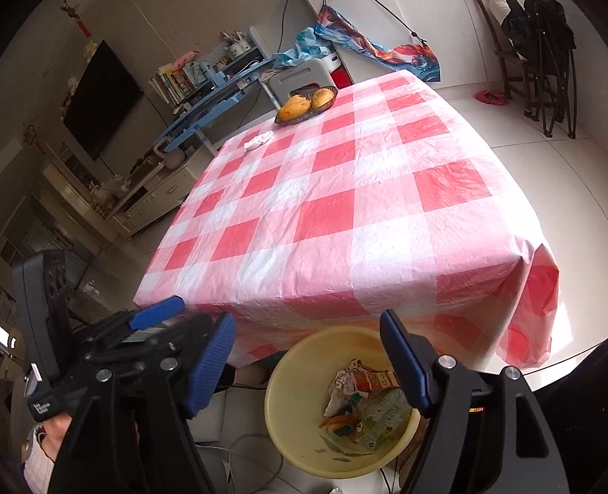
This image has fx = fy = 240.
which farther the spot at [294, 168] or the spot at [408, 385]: the spot at [294, 168]
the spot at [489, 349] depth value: 0.180 meters
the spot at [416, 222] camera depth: 0.157 meters
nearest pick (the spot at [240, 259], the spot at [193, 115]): the spot at [240, 259]
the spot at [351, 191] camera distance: 0.217 meters
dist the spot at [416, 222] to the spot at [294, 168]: 0.193 meters
